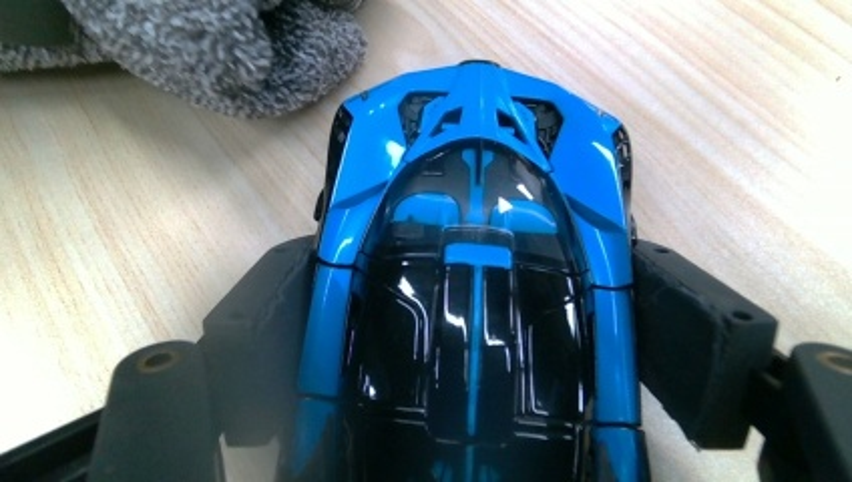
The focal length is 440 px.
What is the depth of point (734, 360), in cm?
6.1
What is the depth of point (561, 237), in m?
0.09
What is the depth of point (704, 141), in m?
0.12
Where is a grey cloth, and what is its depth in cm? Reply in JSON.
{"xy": [250, 57], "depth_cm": 10.0}
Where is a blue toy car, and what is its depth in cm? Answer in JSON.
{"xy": [469, 384], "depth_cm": 5.9}
